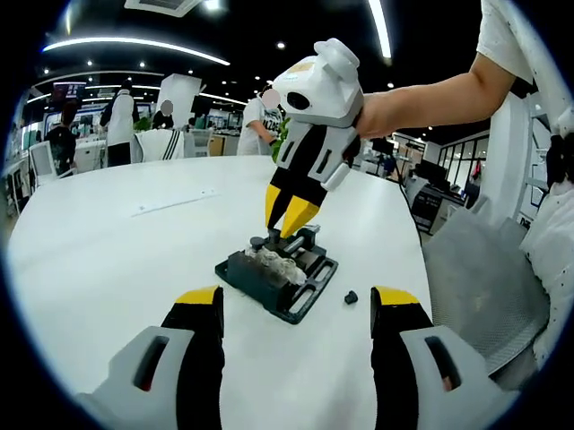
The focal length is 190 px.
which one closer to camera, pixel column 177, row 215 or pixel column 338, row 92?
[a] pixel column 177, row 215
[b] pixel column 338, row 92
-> [b]
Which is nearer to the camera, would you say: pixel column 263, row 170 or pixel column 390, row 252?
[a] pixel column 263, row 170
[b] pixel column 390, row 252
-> [b]
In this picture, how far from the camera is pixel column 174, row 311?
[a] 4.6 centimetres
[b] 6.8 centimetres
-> [b]
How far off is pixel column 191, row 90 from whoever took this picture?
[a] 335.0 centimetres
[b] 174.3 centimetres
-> [a]
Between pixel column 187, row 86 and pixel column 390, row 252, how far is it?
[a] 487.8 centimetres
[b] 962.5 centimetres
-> [a]
